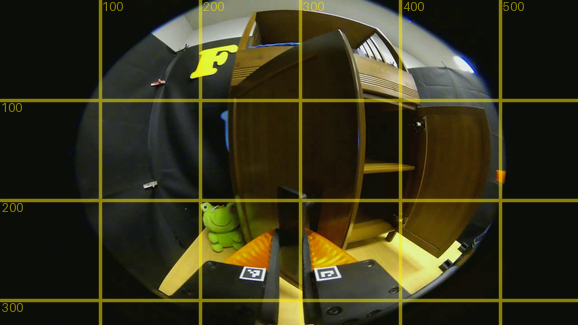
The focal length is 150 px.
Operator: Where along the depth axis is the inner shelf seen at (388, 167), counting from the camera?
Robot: 343 mm
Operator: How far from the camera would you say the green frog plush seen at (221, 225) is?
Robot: 435 mm
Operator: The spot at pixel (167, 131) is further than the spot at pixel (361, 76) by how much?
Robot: 335 mm
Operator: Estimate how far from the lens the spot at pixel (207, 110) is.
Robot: 644 mm
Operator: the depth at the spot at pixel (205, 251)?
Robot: 407 mm
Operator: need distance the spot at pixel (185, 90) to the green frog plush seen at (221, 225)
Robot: 847 mm
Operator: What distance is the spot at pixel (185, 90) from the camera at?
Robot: 584 mm
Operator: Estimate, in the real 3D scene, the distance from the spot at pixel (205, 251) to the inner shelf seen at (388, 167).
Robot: 733 mm
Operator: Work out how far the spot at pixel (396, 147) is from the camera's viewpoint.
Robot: 426 mm
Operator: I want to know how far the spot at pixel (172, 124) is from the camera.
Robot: 611 mm
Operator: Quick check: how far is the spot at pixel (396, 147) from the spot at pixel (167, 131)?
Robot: 1146 mm
